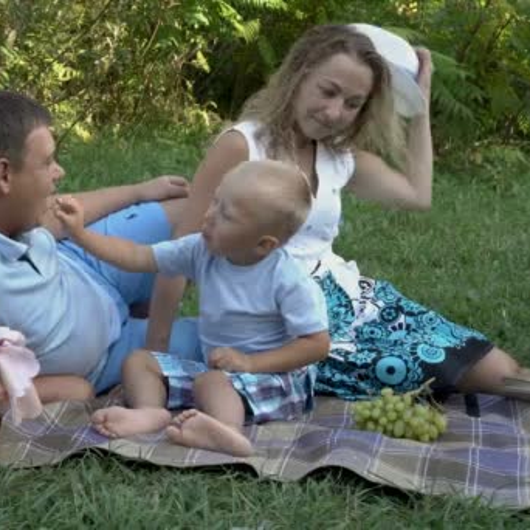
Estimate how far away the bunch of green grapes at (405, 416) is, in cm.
365.2
